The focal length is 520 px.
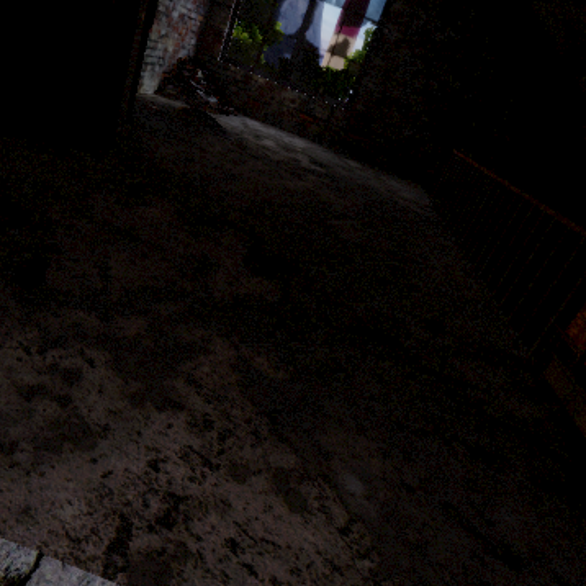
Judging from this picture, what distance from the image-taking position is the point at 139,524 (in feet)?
4.04

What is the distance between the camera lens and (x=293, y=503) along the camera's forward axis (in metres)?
1.51

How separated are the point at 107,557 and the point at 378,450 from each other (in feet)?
3.62

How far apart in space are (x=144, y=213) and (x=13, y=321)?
5.43ft

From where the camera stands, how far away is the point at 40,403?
4.86ft

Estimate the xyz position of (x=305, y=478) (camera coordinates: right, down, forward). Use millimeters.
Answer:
(36, 602, 1627)

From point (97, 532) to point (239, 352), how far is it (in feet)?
3.64

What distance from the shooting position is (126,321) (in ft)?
6.84

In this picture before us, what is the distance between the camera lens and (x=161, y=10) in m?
7.80

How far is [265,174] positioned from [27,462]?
4.97 m

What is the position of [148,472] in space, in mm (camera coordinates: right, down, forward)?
(-412, 510, 1399)

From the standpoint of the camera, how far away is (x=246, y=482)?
1.51 metres

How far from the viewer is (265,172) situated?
6006 millimetres

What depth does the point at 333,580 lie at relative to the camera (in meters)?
1.30

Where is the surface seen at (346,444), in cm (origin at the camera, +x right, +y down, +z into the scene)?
(19, 56, 188)

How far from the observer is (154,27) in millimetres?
7763

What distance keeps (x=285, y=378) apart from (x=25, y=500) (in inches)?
45.8
